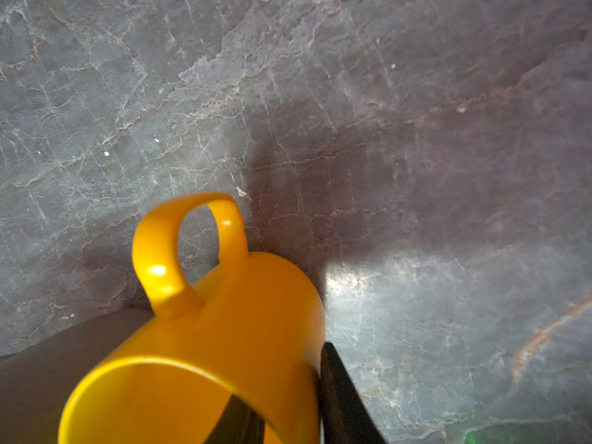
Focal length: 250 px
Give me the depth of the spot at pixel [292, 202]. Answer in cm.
15.3
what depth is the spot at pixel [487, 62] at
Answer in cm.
12.5
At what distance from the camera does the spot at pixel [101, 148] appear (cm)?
16.3
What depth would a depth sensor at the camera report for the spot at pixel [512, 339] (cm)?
15.1
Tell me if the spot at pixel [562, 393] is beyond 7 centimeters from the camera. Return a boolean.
True
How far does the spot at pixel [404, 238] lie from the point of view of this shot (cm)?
14.8
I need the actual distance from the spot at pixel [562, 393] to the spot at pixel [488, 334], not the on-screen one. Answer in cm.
5.5
